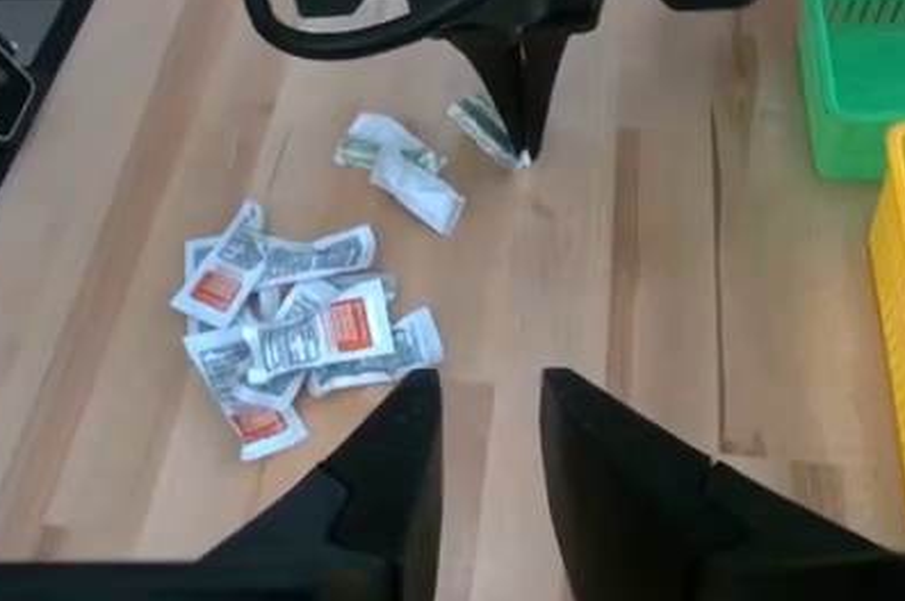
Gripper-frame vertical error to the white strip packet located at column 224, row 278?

Move 61 millimeters down.

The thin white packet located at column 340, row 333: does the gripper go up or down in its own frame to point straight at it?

Move the gripper down.

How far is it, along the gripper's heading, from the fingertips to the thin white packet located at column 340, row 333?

189 millimeters along the approach axis.

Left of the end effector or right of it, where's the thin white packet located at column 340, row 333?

The thin white packet located at column 340, row 333? left.

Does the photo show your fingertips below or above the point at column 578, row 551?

In the photo, the fingertips are above the point at column 578, row 551.

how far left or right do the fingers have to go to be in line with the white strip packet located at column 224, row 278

Around 107 millimeters left.

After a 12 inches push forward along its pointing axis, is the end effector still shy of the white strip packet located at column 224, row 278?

No.

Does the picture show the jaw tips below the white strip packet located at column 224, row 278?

Yes.

